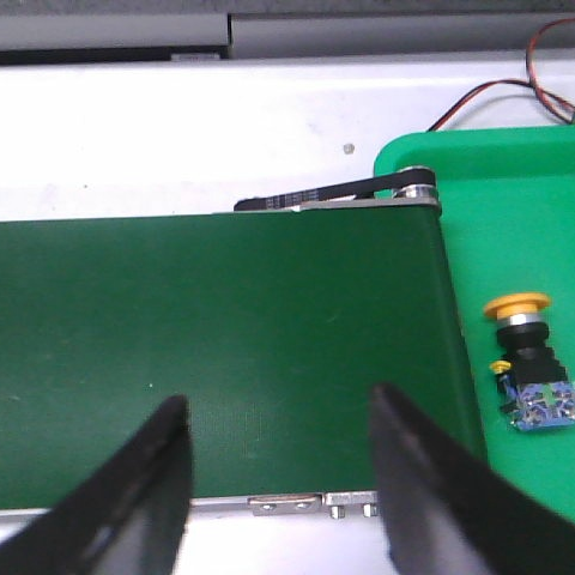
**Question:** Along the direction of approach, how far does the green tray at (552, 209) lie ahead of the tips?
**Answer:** 29.9 centimeters along the approach axis.

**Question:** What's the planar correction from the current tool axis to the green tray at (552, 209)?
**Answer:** It's 18.6 centimeters to the right and 3.0 centimeters down in the gripper's frame.

